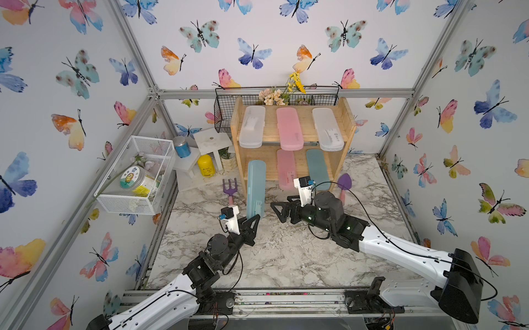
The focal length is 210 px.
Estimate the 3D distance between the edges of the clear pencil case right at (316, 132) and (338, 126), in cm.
7.8
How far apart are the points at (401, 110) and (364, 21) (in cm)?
47.0
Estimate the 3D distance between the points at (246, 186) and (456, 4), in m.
0.963
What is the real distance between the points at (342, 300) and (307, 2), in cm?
107.9
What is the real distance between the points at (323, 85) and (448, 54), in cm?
47.0
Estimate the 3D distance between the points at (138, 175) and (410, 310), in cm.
102.9
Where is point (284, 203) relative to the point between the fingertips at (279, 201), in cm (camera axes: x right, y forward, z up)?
1.1, -9.6, 0.6
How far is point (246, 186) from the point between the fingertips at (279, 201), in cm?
12.6
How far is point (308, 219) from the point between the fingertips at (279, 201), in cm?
13.7
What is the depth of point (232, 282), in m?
0.802
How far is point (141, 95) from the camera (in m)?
0.911
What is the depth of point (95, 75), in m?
0.680
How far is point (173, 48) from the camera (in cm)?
83.2
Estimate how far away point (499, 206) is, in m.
0.607
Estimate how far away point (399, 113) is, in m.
1.051
